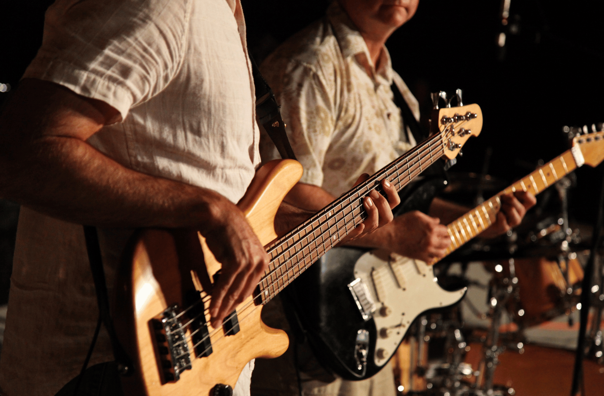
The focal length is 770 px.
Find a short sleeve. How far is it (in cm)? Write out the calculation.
Location: (302, 116)
Edge pixels: (292, 63), (317, 185)
Size in the image = √((317 - 292)² + (185 - 63)²) = 125 px
Actual size ≈ 32.0 cm
Distance = focal length × actual size / size in the image = 770 × 32.0 / 125 = 197.1 cm
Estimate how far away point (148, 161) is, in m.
1.340
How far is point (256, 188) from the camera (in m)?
1.457
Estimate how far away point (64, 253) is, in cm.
136.1
